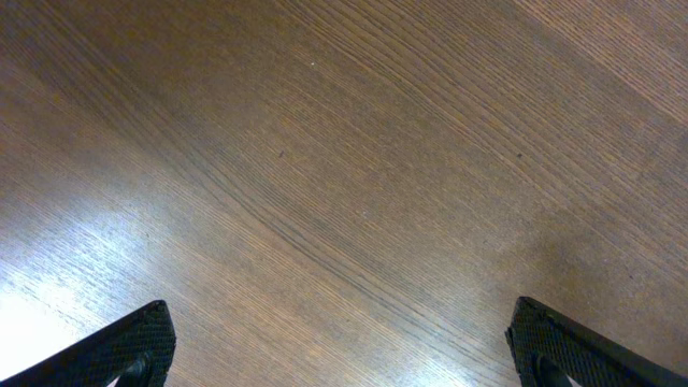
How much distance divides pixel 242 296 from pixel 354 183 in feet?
0.497

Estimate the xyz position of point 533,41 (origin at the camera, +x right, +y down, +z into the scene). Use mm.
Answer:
(148, -121, 273)

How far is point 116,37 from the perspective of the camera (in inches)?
11.85

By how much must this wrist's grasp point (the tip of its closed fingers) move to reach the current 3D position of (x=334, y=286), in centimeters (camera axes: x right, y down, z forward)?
(-0.9, 5.0, 22.4)

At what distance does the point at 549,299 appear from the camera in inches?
11.95

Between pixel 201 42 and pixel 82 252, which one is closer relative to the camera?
pixel 201 42

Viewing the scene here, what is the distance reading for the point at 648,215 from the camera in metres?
0.286

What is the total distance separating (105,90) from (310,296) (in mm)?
261

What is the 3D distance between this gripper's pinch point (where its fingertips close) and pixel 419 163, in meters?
0.218

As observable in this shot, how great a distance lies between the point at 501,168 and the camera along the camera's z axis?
11.40 inches

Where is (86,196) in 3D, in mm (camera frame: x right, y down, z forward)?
(-246, 2, 327)

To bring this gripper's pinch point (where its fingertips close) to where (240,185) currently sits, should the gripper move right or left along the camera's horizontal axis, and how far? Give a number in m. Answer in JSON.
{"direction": "left", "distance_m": 0.094}

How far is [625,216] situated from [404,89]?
0.212 m

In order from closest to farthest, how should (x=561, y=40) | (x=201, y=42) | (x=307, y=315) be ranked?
(x=561, y=40) → (x=201, y=42) → (x=307, y=315)

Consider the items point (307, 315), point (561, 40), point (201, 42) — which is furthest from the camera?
point (307, 315)

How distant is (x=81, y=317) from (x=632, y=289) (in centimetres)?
51.9

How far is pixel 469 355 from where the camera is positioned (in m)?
0.319

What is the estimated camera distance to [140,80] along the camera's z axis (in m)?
0.305

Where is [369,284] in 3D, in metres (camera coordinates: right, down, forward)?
(0.021, 0.081, 0.316)

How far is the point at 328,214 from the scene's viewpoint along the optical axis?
30.9 centimetres

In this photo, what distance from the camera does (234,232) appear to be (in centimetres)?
32.0

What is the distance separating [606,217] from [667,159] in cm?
6.3

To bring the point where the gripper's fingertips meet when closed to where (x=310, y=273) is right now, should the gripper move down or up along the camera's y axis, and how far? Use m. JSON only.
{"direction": "down", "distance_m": 0.039}

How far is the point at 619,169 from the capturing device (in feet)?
0.925

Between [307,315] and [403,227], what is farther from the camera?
[307,315]

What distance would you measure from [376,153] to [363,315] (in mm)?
149

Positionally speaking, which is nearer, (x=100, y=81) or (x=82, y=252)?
(x=100, y=81)
